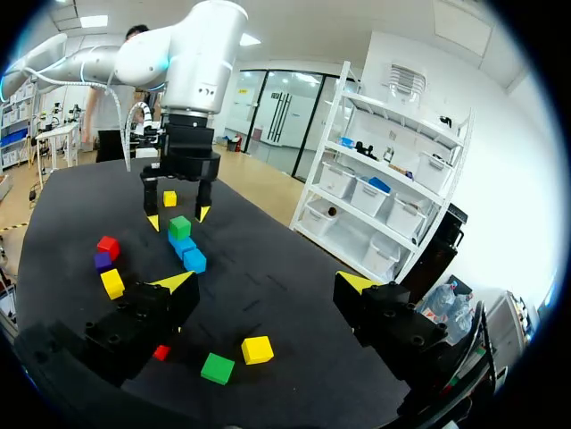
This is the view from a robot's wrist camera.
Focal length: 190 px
Q1. State how much farther from the camera the spot at x=329, y=122 is than the spot at x=283, y=245.
A. 8.38m
B. 4.06m
C. 1.97m
D. 0.95m
A1. D

Q2. How far away from the viewer does the spot at x=284, y=221 sit?
A. 2.10m
B. 1.06m
A2. A

Q3. Am I right that the spot at x=224, y=190 is closer to the camera than the spot at x=236, y=175, or not?
A. No
B. Yes
A3. B

Q4. Out of the spot at x=234, y=187 and the spot at x=230, y=143, which one is the farther away?
A. the spot at x=234, y=187
B. the spot at x=230, y=143
A4. B

